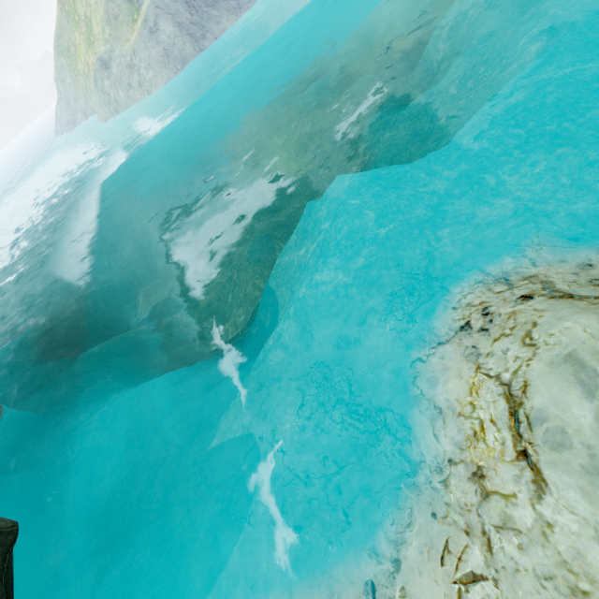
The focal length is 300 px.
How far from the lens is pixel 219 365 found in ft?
31.4

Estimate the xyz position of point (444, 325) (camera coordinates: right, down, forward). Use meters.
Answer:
(2.10, 0.37, 4.34)

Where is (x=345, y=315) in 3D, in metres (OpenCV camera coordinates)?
(0.88, 0.31, 5.66)

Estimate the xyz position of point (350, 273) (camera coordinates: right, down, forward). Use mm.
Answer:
(1037, -523, 6090)

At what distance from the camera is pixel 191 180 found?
23.9 metres

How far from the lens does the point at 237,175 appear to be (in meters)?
23.2

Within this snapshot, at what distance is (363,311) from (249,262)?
994cm

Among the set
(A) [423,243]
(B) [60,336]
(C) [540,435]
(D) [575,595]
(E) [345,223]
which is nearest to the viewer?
(D) [575,595]

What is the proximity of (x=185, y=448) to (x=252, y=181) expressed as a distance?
2068 centimetres

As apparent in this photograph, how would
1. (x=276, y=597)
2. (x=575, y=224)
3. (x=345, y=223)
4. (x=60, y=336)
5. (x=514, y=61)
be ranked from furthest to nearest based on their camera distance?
(x=60, y=336) > (x=514, y=61) > (x=345, y=223) > (x=575, y=224) > (x=276, y=597)

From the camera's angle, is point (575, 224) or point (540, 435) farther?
point (575, 224)

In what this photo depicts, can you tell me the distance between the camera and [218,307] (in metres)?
17.7

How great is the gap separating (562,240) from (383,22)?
78.2 feet

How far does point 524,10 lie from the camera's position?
33.9 feet

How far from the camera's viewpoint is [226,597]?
4012 mm

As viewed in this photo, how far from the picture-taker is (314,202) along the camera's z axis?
936 centimetres

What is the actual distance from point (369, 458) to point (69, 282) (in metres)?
34.3

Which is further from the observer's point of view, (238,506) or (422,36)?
(422,36)

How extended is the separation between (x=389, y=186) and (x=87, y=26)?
54.3 m

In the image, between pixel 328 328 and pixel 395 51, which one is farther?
pixel 395 51

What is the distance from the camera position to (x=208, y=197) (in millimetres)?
23547

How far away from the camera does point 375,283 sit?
224 inches

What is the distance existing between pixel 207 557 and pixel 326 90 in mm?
24163
